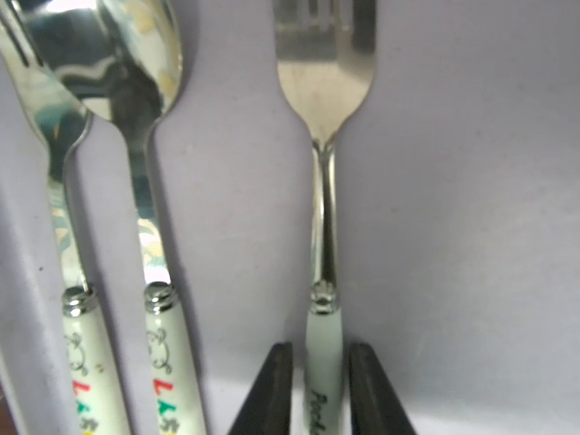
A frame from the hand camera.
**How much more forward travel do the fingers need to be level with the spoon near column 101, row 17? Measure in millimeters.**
Approx. 15 millimeters.

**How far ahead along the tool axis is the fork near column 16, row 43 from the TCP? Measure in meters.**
Approx. 0.027 meters.

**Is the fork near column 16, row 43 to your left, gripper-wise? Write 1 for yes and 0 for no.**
1

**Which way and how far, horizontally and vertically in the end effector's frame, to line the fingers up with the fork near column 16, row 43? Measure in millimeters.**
Left by 81 millimeters / up by 79 millimeters.

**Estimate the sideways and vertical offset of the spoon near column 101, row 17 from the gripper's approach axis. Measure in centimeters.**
Left by 4.8 centimeters / up by 8.5 centimeters.

